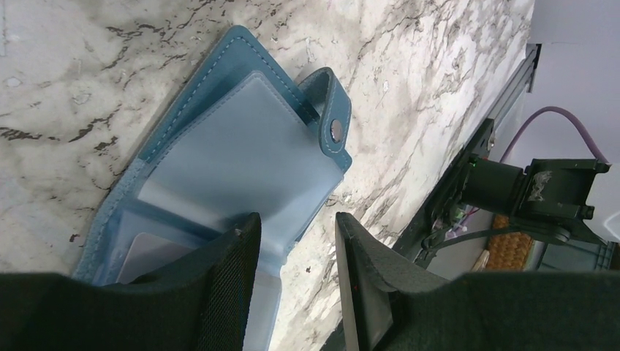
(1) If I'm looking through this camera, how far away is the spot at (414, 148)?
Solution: Roughly 11.1in from the viewpoint.
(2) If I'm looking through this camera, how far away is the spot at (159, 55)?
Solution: Roughly 4.0in from the viewpoint.
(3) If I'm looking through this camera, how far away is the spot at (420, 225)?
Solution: Roughly 14.0in from the viewpoint.
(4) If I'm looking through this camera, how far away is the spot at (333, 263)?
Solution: Roughly 9.1in from the viewpoint.
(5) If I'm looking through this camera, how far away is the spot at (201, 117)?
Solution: Roughly 4.4in from the viewpoint.
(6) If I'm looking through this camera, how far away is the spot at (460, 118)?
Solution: Roughly 14.0in from the viewpoint.
